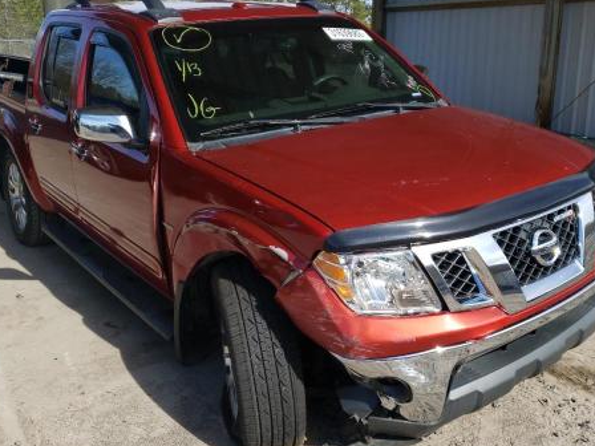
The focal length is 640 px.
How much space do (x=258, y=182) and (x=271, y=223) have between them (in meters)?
0.23

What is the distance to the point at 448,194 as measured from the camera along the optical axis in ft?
7.55

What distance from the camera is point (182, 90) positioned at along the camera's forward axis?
3108 mm

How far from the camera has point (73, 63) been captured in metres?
4.06

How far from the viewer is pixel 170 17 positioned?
341cm

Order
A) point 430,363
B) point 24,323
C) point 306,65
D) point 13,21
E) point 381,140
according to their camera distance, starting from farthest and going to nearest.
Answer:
point 13,21 > point 24,323 > point 306,65 > point 381,140 > point 430,363

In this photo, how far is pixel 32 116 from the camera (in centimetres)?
473

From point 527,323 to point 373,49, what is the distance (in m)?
2.17

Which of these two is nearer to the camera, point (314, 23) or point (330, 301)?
point (330, 301)

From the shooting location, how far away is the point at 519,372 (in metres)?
2.29

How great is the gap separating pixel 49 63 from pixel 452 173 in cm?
327

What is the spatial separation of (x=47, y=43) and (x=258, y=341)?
3.28m

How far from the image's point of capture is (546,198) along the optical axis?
2.36 meters

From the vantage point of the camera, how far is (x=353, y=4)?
2526 inches

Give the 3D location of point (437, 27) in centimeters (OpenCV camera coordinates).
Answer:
(289, -404, 1303)

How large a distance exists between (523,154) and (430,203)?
0.78m

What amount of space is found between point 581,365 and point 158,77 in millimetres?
2584

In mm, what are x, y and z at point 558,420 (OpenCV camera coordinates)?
(1173, 887, 2850)

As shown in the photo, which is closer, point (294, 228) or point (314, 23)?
point (294, 228)

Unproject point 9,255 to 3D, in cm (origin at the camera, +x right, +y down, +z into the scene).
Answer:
(-231, 26, 540)

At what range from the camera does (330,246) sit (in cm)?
211

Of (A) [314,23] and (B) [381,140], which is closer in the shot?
(B) [381,140]

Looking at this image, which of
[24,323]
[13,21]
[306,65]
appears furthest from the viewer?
[13,21]
